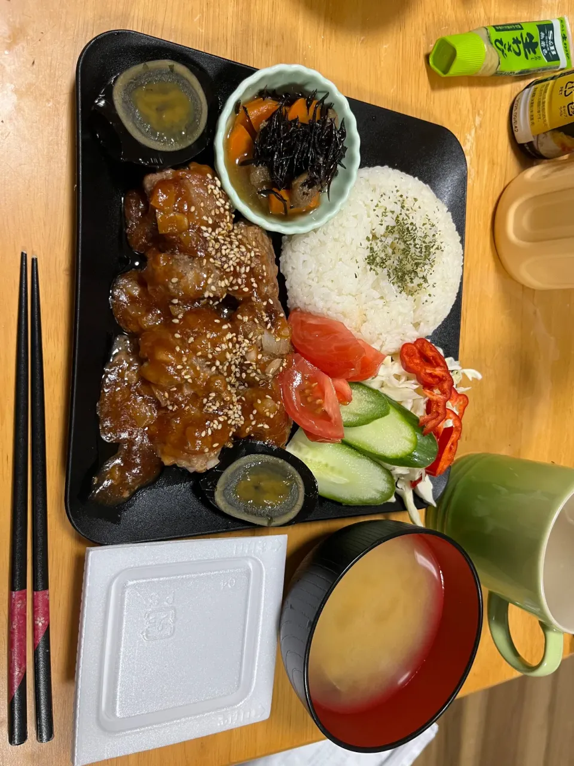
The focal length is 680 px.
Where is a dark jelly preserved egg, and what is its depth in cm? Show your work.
Pixel: (156, 114)
Edge pixels: (92, 126), (217, 100)
Size in the image = sqrt((217 - 92)^2 + (126 - 100)^2) = 128 px
Actual size: about 5.8 cm
Distance from the camera = focal length * actual size / size in the image = 680 * 5.8 / 128 = 30.8 cm
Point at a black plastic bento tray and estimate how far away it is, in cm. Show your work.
Pixel: (115, 256)
Edge pixels: (85, 535), (249, 68)
Size in the image = sqrt((249 - 85)^2 + (535 - 68)^2) = 495 px
Actual size: about 23.3 cm
Distance from the camera = focal length * actual size / size in the image = 680 * 23.3 / 495 = 32.0 cm
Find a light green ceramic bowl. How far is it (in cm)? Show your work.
Pixel: (344, 174)
Edge pixels: (278, 63), (305, 230)
Size in the image = sqrt((305 - 278)^2 + (230 - 63)^2) = 169 px
Actual size: about 8.3 cm
Distance from the camera = focal length * actual size / size in the image = 680 * 8.3 / 169 = 33.4 cm
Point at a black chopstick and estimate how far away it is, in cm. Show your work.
Pixel: (19, 525)
Edge pixels: (15, 743), (23, 253)
Size in the image = sqrt((23 - 15)^2 + (743 - 253)^2) = 490 px
Actual size: about 22.1 cm
Distance from the camera = focal length * actual size / size in the image = 680 * 22.1 / 490 = 30.7 cm
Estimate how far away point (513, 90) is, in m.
0.424
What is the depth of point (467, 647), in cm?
35.4
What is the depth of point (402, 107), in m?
0.394
